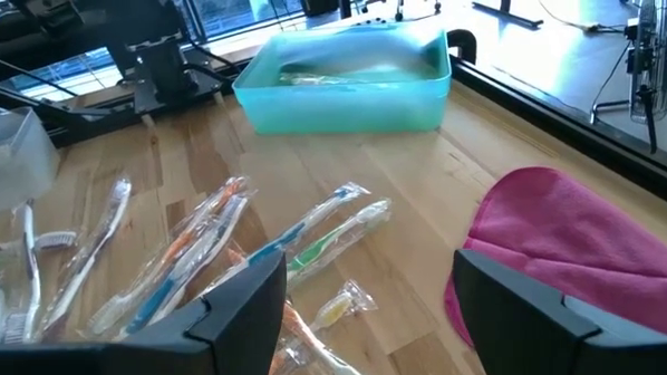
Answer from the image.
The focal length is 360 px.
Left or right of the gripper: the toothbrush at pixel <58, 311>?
left

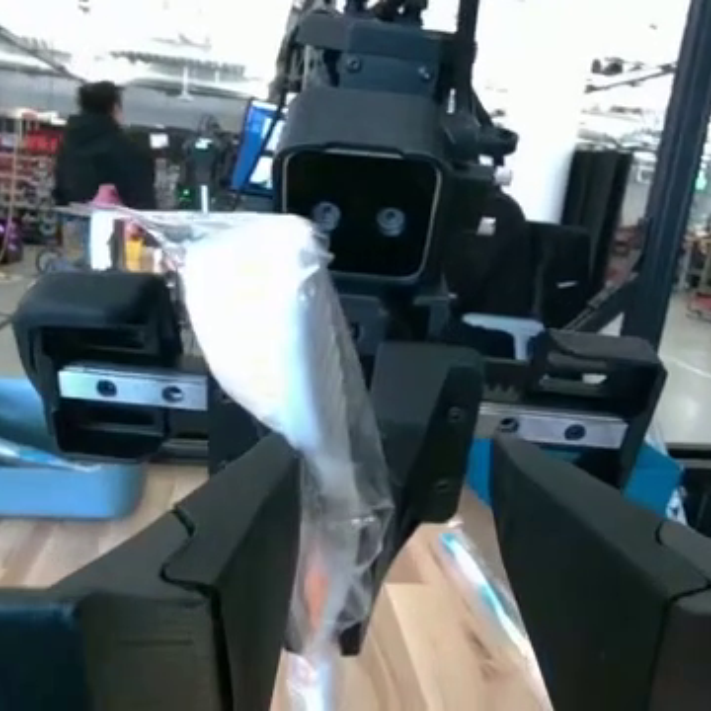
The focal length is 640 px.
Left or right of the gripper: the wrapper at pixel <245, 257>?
left

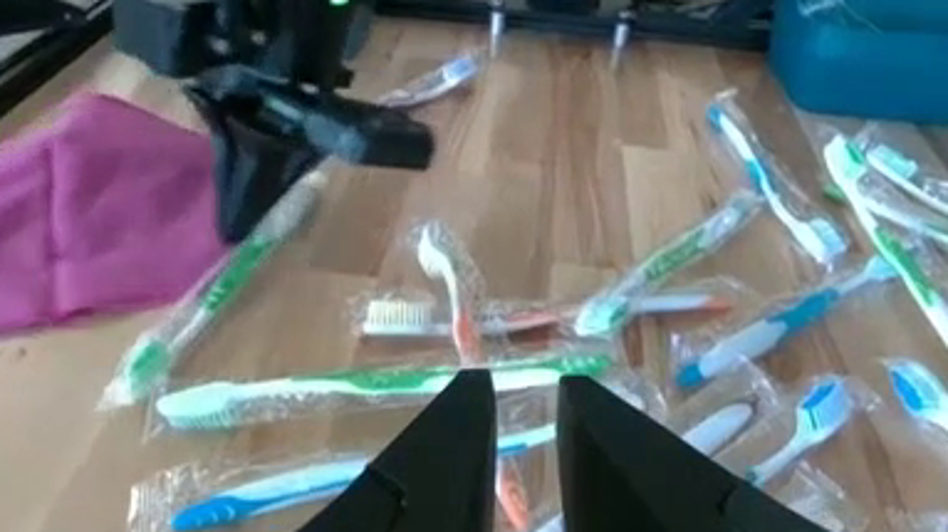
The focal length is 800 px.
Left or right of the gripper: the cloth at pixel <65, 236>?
left

